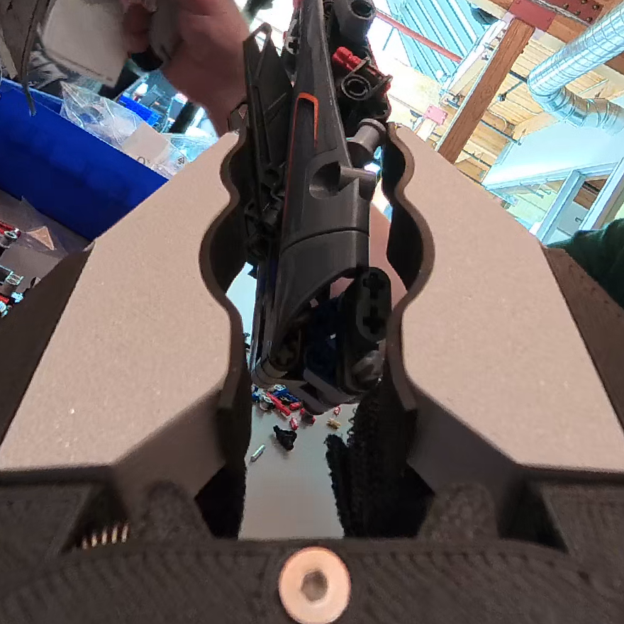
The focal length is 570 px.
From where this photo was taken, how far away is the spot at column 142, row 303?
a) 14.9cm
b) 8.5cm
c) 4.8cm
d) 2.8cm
b
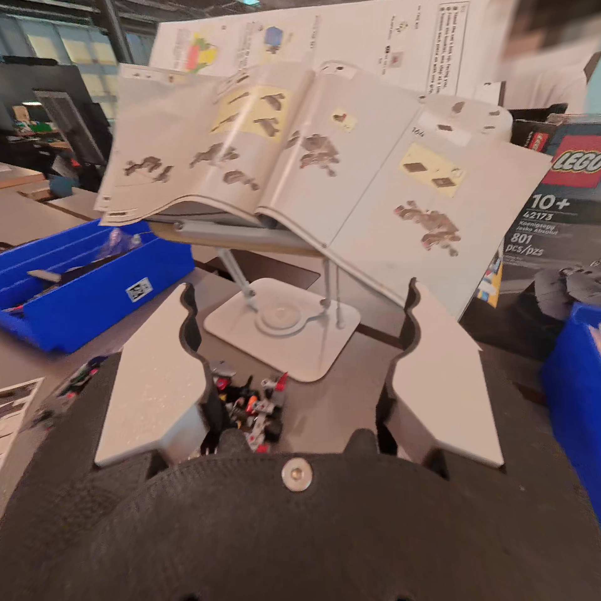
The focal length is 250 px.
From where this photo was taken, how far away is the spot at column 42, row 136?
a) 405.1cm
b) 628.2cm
a
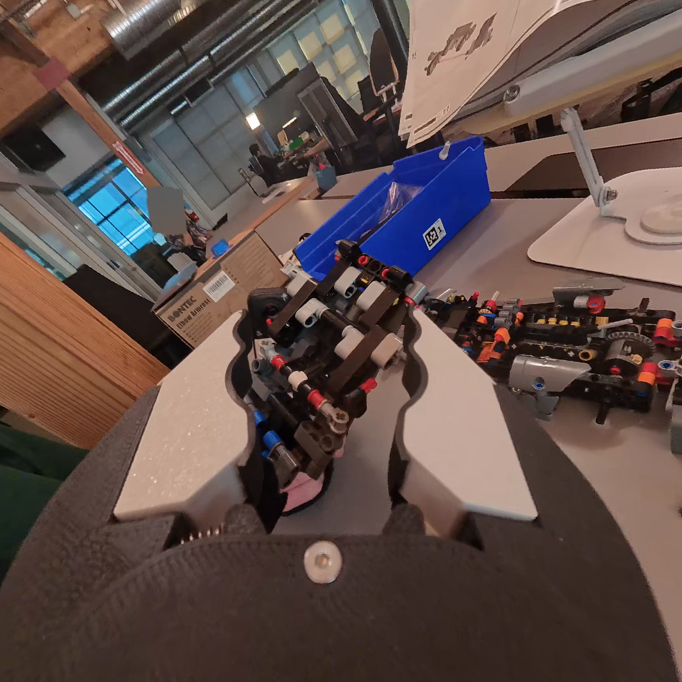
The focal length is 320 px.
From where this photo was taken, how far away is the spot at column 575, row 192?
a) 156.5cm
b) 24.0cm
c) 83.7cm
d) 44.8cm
d
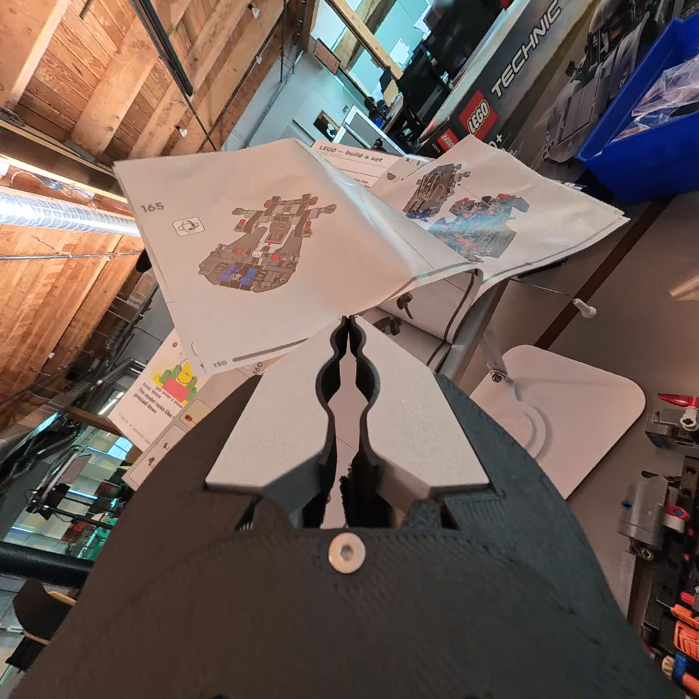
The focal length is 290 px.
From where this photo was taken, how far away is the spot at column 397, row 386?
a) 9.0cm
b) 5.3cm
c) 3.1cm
a
